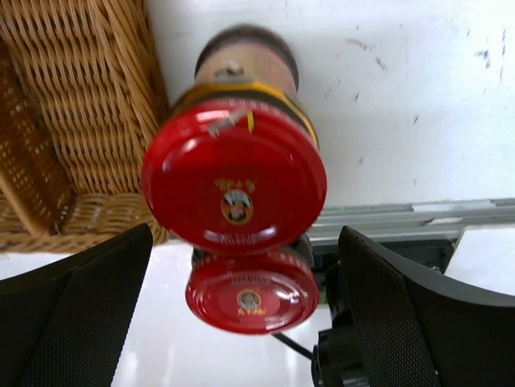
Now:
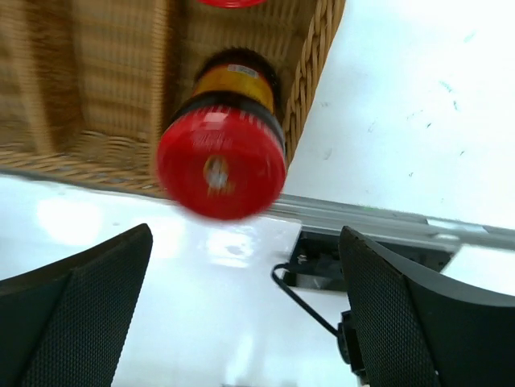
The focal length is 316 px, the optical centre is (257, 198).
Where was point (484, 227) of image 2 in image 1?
[491, 201]
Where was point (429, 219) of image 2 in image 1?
[414, 206]
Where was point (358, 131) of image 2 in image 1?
hidden
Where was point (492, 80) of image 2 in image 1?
[417, 18]
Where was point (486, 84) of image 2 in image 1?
[410, 26]
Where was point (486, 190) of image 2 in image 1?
[469, 158]
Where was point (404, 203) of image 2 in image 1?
[368, 195]
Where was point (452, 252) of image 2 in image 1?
[455, 239]
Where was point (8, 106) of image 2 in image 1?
out of view
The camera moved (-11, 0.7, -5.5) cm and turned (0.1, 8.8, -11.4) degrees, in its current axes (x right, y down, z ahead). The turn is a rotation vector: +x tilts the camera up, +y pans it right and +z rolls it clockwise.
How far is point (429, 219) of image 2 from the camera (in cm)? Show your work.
Match in image 1: (414, 206)
Lens distortion: small
Corrected for the turn = (414, 206) rotated by (-0.1, -8.8, 11.4) degrees = (353, 230)
Disparity in x = 353 - 429 = -76 px
Pixels from centre = 353 - 257 = 96 px
Depth = (focal length · move right - pixels from centre · move ahead) / disparity = (316 · (-11) - 96 · (-5.5)) / (-76) = (-3476 - (-528)) / (-76) = -2948 / (-76) = 38.8 cm
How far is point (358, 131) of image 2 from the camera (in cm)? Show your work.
Match in image 1: hidden, so can't triangulate
Depth ≈ 29.6 cm
